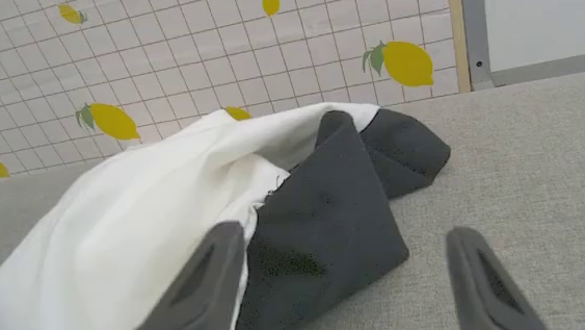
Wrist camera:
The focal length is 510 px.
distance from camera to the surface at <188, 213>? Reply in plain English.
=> The depth is 21.9 centimetres.
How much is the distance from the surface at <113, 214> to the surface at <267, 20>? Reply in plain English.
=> They're about 73.7 centimetres apart.
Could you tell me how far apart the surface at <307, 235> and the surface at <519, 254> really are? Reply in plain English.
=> approx 10.0 centimetres
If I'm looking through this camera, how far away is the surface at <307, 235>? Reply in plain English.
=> 20.9 centimetres.
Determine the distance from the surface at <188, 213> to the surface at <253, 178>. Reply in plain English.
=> Approximately 3.2 centimetres.
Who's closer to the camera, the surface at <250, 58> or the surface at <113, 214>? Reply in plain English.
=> The surface at <113, 214> is in front.
